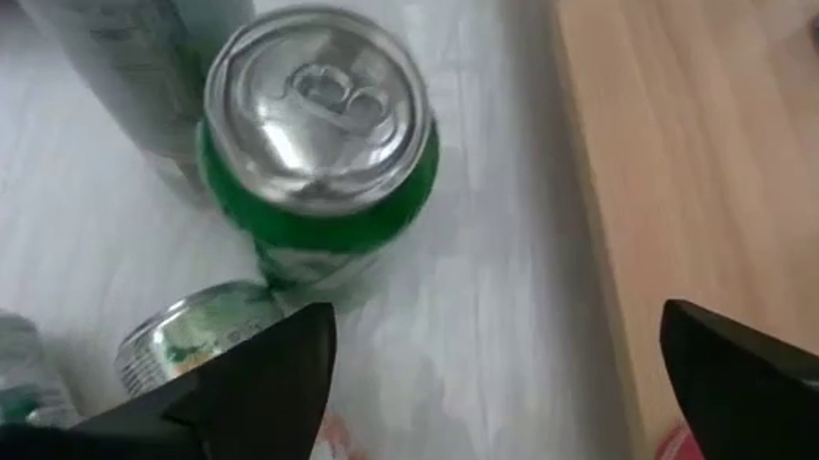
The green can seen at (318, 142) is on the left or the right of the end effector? left
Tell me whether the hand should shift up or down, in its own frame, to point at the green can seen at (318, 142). up
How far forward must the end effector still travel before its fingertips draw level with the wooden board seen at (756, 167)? 148 millimeters
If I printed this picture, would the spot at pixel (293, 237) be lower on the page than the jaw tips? no
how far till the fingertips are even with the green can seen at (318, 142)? 22 millimeters
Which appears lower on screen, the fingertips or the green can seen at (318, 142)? the fingertips
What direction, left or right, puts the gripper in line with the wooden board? right
